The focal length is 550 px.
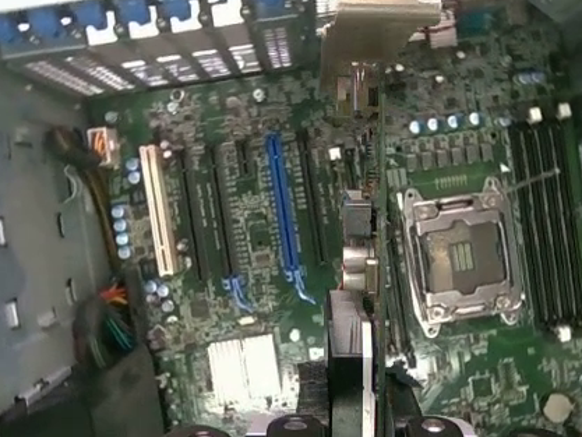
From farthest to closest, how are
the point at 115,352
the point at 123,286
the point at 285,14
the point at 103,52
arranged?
1. the point at 123,286
2. the point at 115,352
3. the point at 103,52
4. the point at 285,14

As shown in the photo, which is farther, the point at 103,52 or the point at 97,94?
the point at 97,94

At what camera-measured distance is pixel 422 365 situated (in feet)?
1.224

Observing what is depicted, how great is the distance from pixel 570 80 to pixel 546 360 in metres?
0.194

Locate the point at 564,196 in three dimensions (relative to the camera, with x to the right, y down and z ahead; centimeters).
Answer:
(18.7, -1.5, 36.3)

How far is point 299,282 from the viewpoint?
36.1cm

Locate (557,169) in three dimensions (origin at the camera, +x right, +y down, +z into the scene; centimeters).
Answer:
(18.2, -3.3, 36.3)

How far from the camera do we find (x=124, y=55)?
0.962 feet

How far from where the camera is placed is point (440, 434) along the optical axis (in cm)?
10.1

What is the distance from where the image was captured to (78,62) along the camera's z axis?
291 millimetres

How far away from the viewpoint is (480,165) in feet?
1.205

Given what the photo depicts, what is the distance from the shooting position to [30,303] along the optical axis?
0.913 ft

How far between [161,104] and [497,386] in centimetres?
30.0

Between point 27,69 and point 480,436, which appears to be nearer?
point 27,69

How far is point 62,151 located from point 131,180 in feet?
0.209

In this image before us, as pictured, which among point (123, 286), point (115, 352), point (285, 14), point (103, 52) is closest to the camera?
point (285, 14)

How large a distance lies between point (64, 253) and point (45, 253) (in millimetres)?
23

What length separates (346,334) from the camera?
0.454 ft

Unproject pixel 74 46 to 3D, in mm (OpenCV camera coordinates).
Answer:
(-103, -82, 268)

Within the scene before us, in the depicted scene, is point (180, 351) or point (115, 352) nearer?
point (115, 352)

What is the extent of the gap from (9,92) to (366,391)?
0.246 m

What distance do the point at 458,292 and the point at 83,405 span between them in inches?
9.37

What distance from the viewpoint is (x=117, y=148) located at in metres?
0.371
